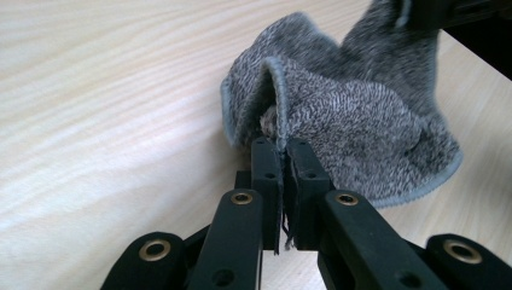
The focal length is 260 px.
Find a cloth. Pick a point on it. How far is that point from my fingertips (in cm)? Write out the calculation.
Where the fingertips would meet: at (279, 160), depth ~ 11.2 cm
Cloth: at (342, 96), depth ~ 13.5 cm
Forward = object depth - fingertip depth = 13.5 - 11.2 = 2.3 cm
Right of the fingertips ~ 3.5 cm
Down from the fingertips ~ -3.2 cm
Total distance = sqrt(forward**2 + right**2 + down**2) = sqrt(2.3**2 + 3.5**2 + (-3.2)**2) = 5.3 cm
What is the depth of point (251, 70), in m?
0.16
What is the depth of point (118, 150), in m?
0.15
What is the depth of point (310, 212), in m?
0.08
